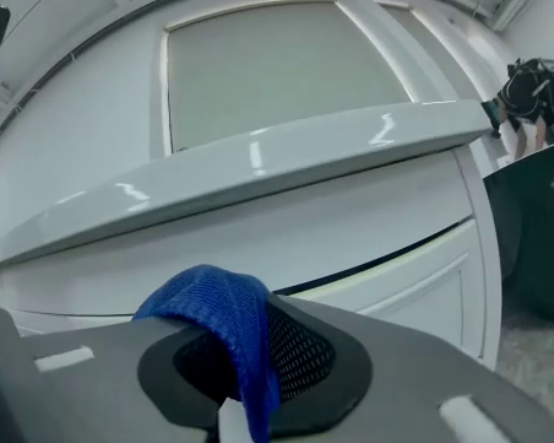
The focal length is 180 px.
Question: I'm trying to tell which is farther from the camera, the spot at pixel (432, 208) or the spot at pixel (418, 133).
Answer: The spot at pixel (432, 208)

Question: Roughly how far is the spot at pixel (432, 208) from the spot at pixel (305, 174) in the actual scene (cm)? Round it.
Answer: 16 centimetres

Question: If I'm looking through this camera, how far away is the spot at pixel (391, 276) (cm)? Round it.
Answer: 18 centimetres

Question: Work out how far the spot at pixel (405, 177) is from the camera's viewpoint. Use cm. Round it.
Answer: 19 centimetres

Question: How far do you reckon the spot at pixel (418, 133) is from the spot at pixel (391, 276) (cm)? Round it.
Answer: 15 centimetres

